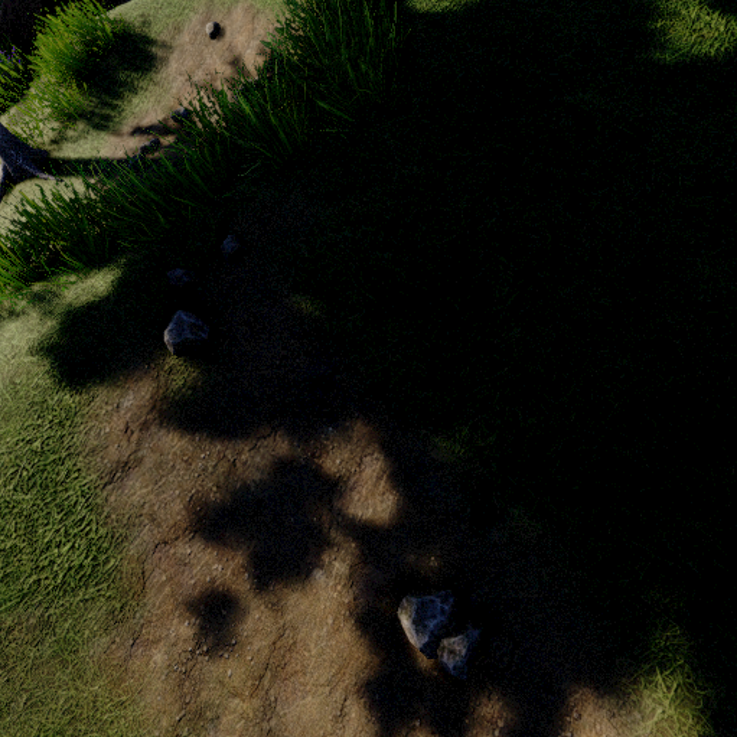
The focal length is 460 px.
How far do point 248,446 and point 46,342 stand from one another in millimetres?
1944

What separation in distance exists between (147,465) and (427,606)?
2.02 m

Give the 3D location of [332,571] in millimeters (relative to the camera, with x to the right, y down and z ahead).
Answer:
(-202, 1148, 2665)

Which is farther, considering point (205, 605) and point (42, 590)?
point (42, 590)

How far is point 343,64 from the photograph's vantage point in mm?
3717

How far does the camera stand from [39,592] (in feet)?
9.87

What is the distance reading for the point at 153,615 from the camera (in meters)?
2.84

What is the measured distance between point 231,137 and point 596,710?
447 centimetres

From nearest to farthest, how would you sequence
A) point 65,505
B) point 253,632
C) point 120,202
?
1. point 253,632
2. point 65,505
3. point 120,202

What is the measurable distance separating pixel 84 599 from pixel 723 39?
6048mm

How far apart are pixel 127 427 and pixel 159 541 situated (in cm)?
81

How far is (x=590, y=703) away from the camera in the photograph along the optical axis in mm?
1958

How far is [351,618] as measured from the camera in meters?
2.53

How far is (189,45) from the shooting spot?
19.1 ft

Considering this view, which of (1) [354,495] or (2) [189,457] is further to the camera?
(2) [189,457]

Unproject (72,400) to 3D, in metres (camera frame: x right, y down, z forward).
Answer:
(-2.13, 0.22, 3.38)

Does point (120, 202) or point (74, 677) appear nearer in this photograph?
point (74, 677)

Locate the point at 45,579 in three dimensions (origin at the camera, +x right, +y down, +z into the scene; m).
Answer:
(-2.05, 1.33, 3.03)

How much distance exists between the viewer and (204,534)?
294cm

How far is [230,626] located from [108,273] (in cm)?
282

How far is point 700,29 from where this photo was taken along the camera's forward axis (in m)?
3.53

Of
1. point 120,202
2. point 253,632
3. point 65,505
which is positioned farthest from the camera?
point 120,202

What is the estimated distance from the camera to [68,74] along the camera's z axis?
20.9 feet
